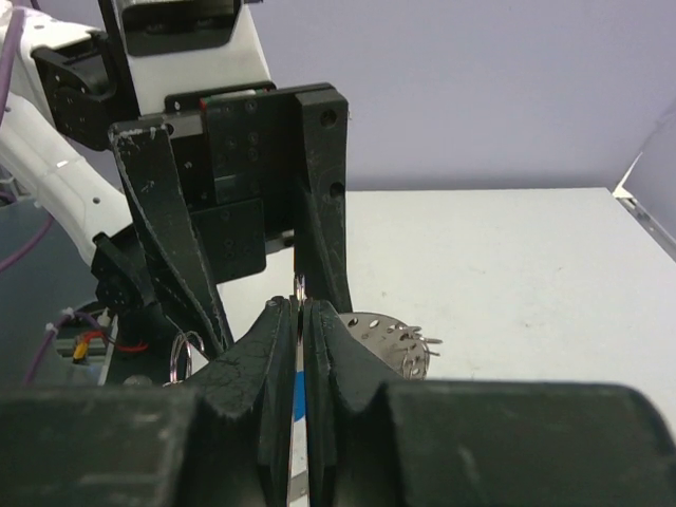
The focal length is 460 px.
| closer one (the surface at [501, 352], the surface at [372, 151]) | The surface at [501, 352]. |
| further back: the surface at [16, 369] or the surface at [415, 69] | The surface at [415, 69]. |
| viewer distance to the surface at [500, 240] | 27.9 inches. |
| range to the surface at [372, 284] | 24.1 inches. |
